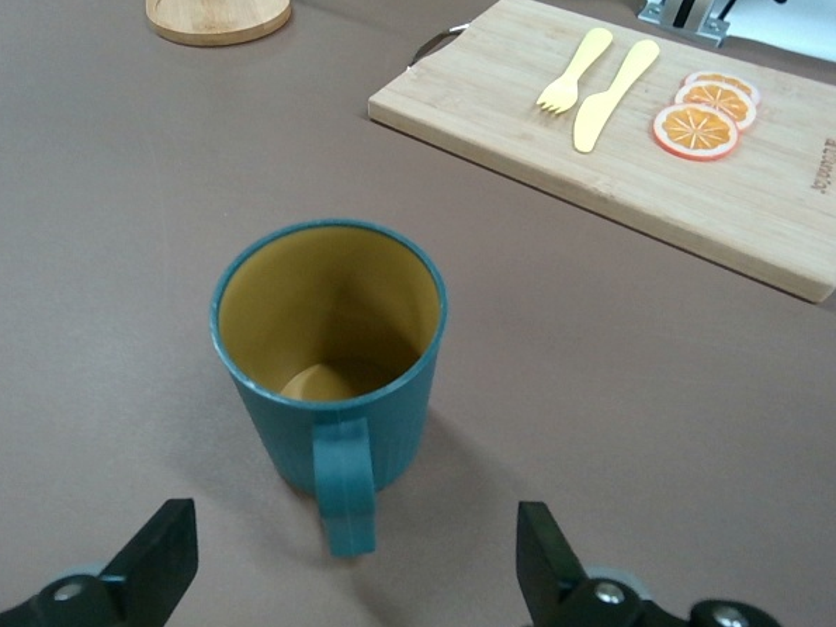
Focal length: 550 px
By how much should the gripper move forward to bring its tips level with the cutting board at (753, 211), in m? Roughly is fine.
0.19 meters
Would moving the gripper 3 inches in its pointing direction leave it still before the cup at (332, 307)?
yep
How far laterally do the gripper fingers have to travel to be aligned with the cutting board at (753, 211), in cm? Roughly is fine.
right by 24 centimeters
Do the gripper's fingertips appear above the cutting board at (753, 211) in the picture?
nope
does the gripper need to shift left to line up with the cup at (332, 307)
yep
